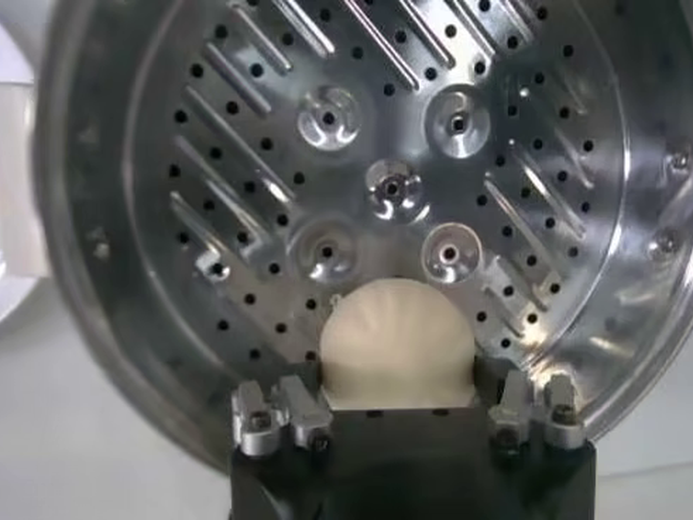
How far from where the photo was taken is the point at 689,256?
0.695 feet

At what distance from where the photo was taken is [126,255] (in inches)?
9.54

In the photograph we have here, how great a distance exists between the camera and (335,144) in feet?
0.850

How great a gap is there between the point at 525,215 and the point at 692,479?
1.512ft

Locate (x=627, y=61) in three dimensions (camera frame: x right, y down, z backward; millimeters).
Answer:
(154, -109, -243)

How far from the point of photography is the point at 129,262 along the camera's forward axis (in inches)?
9.61

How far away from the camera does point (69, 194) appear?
0.195 meters

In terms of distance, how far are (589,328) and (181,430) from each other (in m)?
0.229

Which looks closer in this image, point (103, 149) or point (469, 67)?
point (103, 149)

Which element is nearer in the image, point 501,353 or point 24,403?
point 501,353

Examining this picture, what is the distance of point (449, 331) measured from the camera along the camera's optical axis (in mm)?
228

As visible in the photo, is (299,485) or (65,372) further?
(65,372)

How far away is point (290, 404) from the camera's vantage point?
6.45 inches

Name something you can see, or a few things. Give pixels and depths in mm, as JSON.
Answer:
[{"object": "baozi", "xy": [397, 344], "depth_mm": 225}, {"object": "bare perforated tray", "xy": [216, 170], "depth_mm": 260}]

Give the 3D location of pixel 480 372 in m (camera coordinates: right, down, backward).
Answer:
(0.065, 0.055, -0.220)

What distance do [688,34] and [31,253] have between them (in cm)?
31.3

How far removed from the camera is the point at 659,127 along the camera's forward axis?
0.238m

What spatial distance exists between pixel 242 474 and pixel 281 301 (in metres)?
0.145
